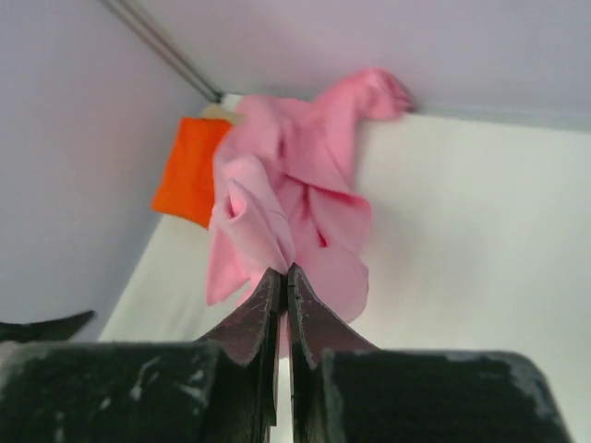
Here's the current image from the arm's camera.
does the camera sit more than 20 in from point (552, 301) Nope.
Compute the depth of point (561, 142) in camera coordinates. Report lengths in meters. Depth: 0.420 m.
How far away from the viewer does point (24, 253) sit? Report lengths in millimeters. The camera is 600 mm from point (24, 253).
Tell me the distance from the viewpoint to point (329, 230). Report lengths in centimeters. 48.9 cm or so.
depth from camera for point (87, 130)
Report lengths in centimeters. About 62.5 cm.
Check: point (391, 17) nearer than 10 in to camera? Nope.
